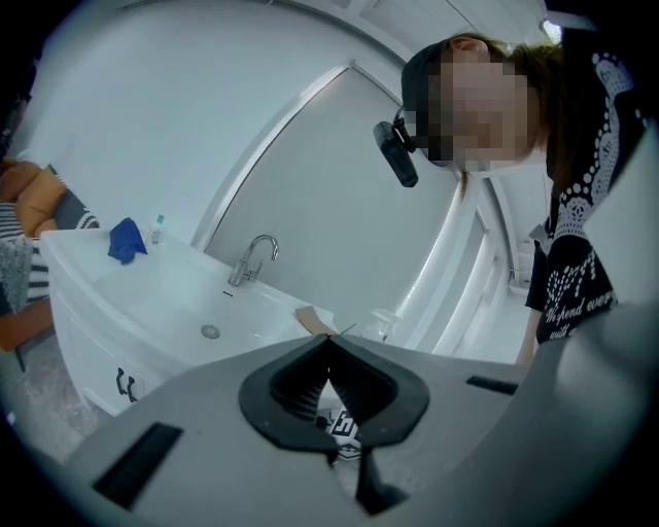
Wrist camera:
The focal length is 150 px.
Ranking the spot at pixel (224, 337) and the spot at pixel (239, 252) by distance from the camera, which comes out farther?
A: the spot at pixel (239, 252)
B: the spot at pixel (224, 337)
A
Ranking the spot at pixel (247, 165) and the spot at pixel (370, 273) by distance from the camera, which comes out farther?
A: the spot at pixel (370, 273)
B: the spot at pixel (247, 165)
A
Give the depth of the spot at pixel (359, 235) relative to the camera.
A: 103 cm
B: 355 cm
C: 235 cm
D: 155 cm
A
camera to the spot at pixel (361, 246) distance pls
A: 50 cm
B: 105 cm
B
